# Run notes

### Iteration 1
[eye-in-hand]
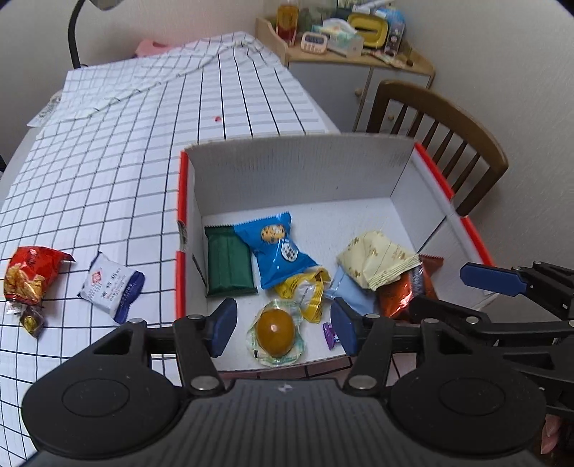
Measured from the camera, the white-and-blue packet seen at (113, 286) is 253 millimeters away.
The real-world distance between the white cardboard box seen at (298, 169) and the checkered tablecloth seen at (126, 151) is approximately 323 millimeters.

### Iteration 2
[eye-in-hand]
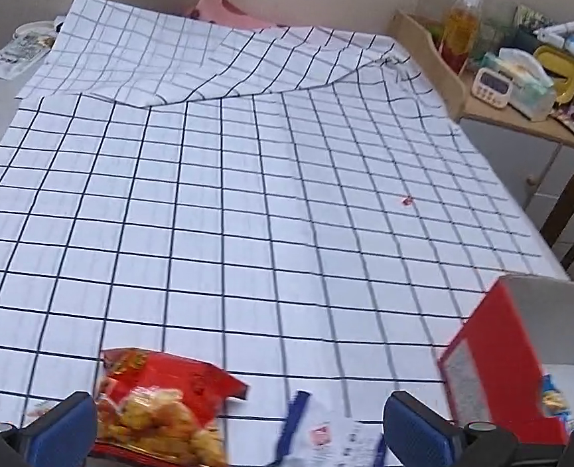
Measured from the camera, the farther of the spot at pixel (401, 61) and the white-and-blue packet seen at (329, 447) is the spot at pixel (401, 61).
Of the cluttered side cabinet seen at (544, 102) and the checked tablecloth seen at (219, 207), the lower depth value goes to the checked tablecloth.
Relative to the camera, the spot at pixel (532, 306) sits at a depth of 382 millimeters.
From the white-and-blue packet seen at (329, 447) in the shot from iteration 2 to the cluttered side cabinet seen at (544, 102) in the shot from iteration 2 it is 880 millimeters.
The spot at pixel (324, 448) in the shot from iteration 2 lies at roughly 312 millimeters from the camera.

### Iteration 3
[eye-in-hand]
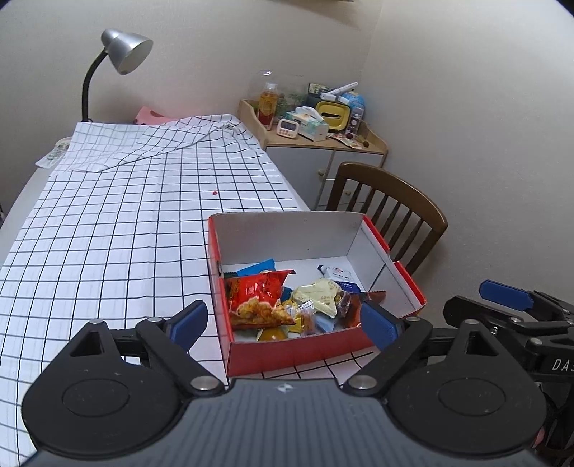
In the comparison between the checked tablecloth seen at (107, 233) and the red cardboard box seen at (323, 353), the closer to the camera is the red cardboard box.

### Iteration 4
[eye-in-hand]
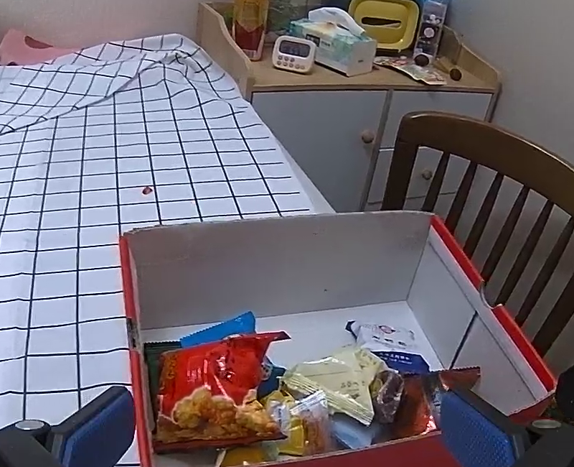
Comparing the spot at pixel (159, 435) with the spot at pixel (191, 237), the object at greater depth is the spot at pixel (191, 237).
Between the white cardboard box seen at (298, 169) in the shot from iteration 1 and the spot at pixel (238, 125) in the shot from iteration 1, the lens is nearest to the white cardboard box seen at (298, 169) in the shot from iteration 1.
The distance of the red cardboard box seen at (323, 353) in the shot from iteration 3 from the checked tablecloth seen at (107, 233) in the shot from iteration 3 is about 448 millimeters.
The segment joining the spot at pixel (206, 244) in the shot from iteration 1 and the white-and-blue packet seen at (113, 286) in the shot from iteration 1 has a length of 121 millimeters.
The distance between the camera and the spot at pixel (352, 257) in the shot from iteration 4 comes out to 484 millimeters.
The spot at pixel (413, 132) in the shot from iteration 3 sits 968 millimeters from the camera.
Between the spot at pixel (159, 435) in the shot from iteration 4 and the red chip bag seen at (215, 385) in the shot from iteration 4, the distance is 61 millimeters.
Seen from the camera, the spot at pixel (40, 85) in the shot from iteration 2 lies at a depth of 605 millimeters.
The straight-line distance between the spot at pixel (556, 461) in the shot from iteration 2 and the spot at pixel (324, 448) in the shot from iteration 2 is 256 millimeters.
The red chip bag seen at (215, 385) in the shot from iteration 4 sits 337 millimeters from the camera.
